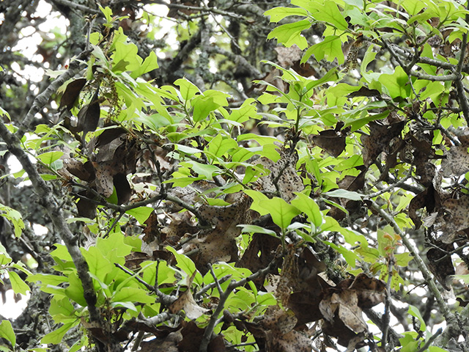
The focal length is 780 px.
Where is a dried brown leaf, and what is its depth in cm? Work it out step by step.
Position in the image: (187, 303)
Edges: (187, 278), (189, 318)
Span in pixels = sqrt((189 - 187)**2 + (318 - 278)**2) = 40 px
Actual span ~ 5.6 cm
Depth = focal length * actual span / span in pixels = 780 * 5.6 / 40 = 109.2 cm
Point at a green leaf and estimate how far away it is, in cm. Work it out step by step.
Position in the image: (291, 34)
Edges: (267, 37), (310, 26)
Span in pixels = sqrt((310 - 267)**2 + (37 - 26)**2) = 44 px
Actual span ~ 7.7 cm
Depth = focal length * actual span / span in pixels = 780 * 7.7 / 44 = 136.5 cm
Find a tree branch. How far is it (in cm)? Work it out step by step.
Position in the image: (421, 268)
Edges: (371, 200), (459, 329)
Span in pixels = sqrt((459 - 371)**2 + (329 - 200)**2) = 156 px
Actual span ~ 26.4 cm
Depth = focal length * actual span / span in pixels = 780 * 26.4 / 156 = 132.0 cm
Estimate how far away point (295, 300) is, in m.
1.088
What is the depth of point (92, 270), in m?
1.076
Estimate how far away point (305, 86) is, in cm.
128.7
